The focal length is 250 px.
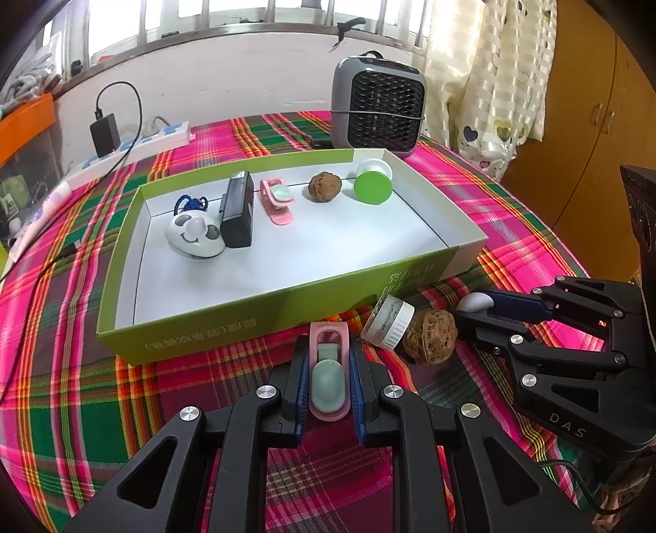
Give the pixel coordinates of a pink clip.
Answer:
(329, 381)

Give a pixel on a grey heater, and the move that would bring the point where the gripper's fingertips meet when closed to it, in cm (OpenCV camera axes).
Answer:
[379,109], offset (5.7, -22.3, 10.1)

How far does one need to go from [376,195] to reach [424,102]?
0.16m

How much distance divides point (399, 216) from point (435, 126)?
0.60 meters

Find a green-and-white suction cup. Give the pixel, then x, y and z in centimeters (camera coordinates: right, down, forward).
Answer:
(372, 187), at (3.8, -7.8, 20.2)

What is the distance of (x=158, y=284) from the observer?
0.459 feet

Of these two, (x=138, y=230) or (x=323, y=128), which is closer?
(x=138, y=230)

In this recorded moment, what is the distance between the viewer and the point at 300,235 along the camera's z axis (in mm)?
181

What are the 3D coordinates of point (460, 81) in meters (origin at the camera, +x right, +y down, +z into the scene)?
(0.365, -0.545, 0.464)

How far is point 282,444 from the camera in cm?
6.4

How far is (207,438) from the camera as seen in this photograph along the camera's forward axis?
0.194 ft

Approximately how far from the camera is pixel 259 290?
14.8cm

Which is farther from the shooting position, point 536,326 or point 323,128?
point 323,128

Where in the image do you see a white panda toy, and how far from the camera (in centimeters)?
(194,235), 14.5 centimeters

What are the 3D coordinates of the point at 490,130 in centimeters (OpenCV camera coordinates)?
(48.8, -44.6, 54.7)

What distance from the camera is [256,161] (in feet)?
0.63

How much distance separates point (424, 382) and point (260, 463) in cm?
9.7

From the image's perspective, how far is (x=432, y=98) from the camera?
524 mm

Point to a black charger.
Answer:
[104, 135]

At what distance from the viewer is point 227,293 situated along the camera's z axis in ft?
0.47

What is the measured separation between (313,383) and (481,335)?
0.299 ft

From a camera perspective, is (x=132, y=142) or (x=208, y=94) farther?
(x=208, y=94)

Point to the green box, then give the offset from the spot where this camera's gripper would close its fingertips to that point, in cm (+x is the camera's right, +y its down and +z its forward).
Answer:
(230, 335), offset (-4.8, -0.7, -1.5)
